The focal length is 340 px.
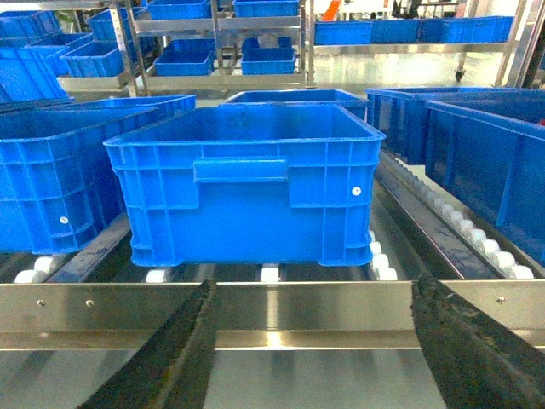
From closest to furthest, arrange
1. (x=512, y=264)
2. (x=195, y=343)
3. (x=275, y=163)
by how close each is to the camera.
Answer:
(x=195, y=343), (x=275, y=163), (x=512, y=264)

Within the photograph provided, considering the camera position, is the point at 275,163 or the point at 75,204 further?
the point at 75,204

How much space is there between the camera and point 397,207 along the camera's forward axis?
1.964 ft

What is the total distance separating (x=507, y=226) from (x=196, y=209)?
45.0cm

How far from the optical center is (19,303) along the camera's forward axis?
0.388 m

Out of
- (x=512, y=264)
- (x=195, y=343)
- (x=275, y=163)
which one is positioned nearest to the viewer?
(x=195, y=343)

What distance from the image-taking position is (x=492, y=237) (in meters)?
0.578

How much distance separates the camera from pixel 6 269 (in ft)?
1.618

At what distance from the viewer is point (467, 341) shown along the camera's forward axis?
73mm

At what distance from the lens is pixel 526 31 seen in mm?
965

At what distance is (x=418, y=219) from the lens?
51.8 cm

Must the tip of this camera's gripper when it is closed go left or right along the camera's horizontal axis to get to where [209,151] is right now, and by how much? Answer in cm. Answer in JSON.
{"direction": "left", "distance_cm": 8.6}

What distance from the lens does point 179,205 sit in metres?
0.401

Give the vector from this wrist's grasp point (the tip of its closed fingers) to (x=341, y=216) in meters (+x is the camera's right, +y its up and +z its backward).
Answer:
(0.065, 0.019, -0.302)

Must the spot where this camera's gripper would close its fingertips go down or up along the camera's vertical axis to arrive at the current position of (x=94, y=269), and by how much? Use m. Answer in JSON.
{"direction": "down", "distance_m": 0.047}

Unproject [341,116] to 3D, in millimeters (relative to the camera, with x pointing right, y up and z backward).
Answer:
(117, 181, -639)

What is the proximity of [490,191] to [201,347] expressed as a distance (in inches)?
23.11

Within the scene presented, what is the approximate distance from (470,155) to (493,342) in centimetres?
61.9

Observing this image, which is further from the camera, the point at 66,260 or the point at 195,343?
the point at 66,260

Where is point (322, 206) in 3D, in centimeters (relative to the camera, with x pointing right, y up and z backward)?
(5.0, 0.7, -39.4)

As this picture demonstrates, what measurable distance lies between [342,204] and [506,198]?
0.919 feet

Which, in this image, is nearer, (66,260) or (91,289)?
(91,289)

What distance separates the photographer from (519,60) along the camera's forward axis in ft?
3.294

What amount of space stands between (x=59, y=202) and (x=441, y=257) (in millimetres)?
504

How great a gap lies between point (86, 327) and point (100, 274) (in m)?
0.063

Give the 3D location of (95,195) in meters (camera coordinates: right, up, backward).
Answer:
(-0.273, 0.025, -0.504)

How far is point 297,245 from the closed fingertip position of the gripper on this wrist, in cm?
32.0
